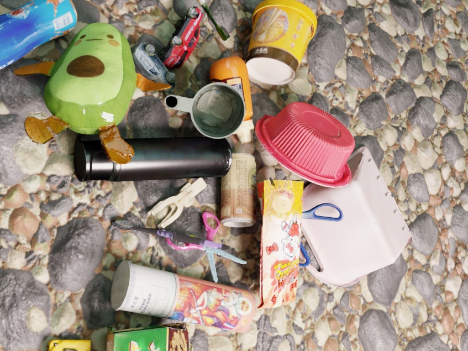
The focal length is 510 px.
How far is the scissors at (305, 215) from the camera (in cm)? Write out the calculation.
Opposite edges: (258, 182), (309, 264)
Real span across the line of sight ≈ 16.9 cm
Apparent span = sqrt((309 - 258)^2 + (264 - 182)^2) = 97 px
Depth = focal length * real span / apparent span = 510 * 16.9 / 97 = 88.9 cm
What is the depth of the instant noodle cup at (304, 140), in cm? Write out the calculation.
Opposite edges: (255, 123), (351, 178)
Real span across the line of sight ≈ 19.2 cm
Apparent span = sqrt((351 - 255)^2 + (178 - 123)^2) = 111 px
Depth = focal length * real span / apparent span = 510 * 19.2 / 111 = 88.2 cm
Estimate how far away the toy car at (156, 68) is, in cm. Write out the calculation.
Opposite edges: (139, 43), (170, 88)
Real span across the line of sight ≈ 8.9 cm
Apparent span = sqrt((170 - 139)^2 + (88 - 43)^2) = 55 px
Depth = focal length * real span / apparent span = 510 * 8.9 / 55 = 82.5 cm
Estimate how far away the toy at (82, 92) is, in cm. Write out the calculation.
Opposite edges: (15, 70), (170, 87)
Real span across the line of sight ≈ 22.6 cm
Apparent span = sqrt((170 - 15)^2 + (87 - 70)^2) = 156 px
Depth = focal length * real span / apparent span = 510 * 22.6 / 156 = 73.9 cm
